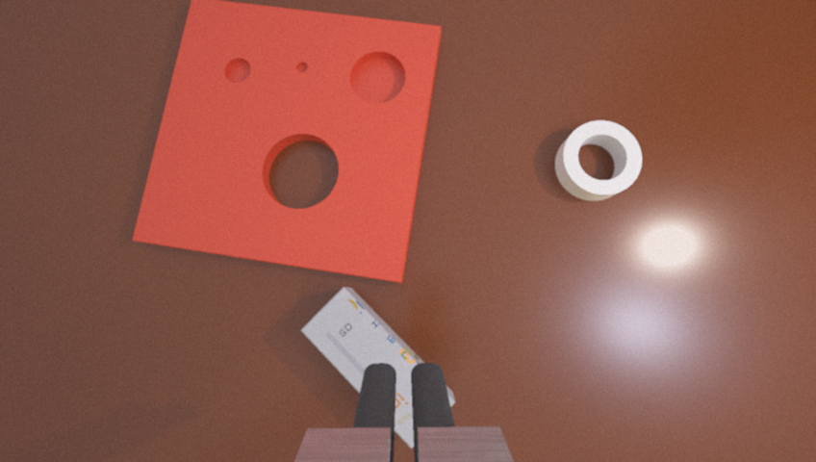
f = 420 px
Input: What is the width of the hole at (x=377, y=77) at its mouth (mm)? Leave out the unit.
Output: 40
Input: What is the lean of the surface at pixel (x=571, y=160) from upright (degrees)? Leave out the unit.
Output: 90
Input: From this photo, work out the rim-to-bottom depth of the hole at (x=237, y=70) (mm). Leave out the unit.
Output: 6
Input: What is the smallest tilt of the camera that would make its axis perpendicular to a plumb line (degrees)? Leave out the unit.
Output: 81
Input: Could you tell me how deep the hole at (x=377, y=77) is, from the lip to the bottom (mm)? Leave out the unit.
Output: 9
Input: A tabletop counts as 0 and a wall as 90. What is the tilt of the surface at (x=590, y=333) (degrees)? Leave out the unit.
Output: 0
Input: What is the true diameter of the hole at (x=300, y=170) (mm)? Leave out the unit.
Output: 54
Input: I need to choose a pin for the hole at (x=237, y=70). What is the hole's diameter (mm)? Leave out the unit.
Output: 19
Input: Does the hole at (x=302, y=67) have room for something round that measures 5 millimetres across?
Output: yes
